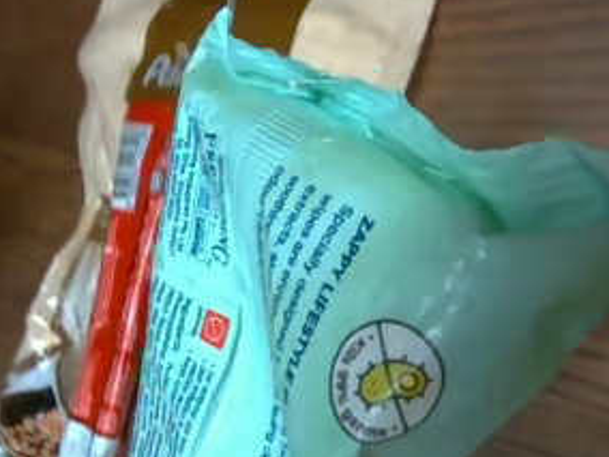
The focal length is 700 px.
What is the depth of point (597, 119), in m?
0.214
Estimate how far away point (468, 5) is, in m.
0.232
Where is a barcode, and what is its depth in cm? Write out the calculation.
Pixel: (136, 131)
Endpoints: (119, 206), (139, 123)
Span in pixels = sqrt((139 - 119)**2 + (206 - 123)**2) = 85 px
True span ~ 3.2 cm
Depth = focal length * true span / span in pixels = 700 * 3.2 / 85 = 26.4 cm
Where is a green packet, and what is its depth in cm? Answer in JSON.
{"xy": [393, 267], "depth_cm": 7.7}
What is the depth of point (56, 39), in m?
0.324
